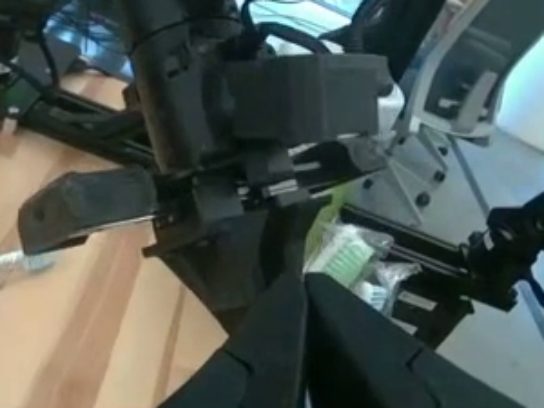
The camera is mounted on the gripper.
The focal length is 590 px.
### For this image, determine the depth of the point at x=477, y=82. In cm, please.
230.2

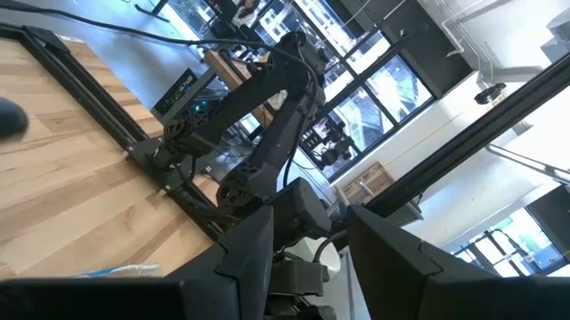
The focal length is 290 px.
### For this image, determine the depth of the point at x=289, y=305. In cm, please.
32.0

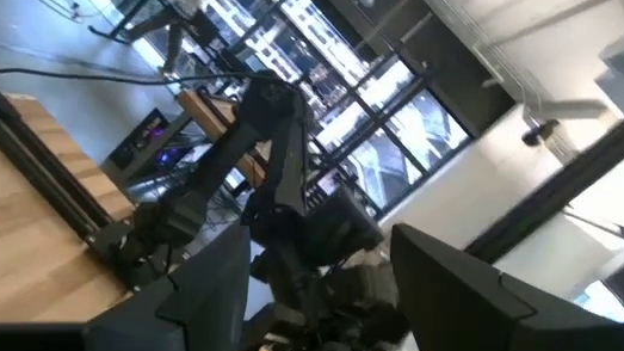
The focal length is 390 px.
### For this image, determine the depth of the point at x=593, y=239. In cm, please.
408.3

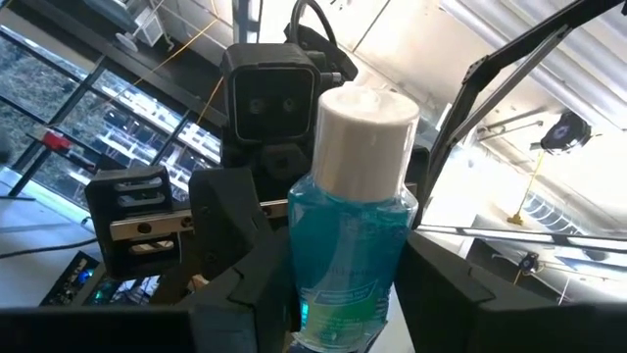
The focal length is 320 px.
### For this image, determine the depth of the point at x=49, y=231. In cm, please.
333.0

